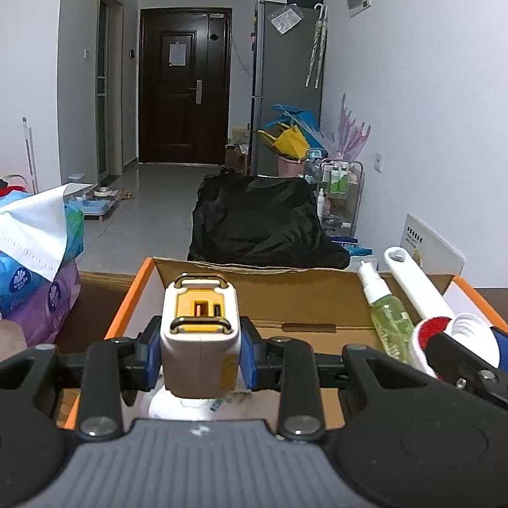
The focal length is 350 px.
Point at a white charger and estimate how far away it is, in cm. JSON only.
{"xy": [199, 338], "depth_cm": 12.0}
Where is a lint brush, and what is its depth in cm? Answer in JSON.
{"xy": [419, 292], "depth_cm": 26.4}
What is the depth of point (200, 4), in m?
3.675
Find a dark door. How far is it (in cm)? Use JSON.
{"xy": [184, 87], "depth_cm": 415.8}
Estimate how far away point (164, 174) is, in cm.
394.5
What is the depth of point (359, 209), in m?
1.776
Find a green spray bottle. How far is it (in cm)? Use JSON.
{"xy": [387, 317], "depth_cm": 26.6}
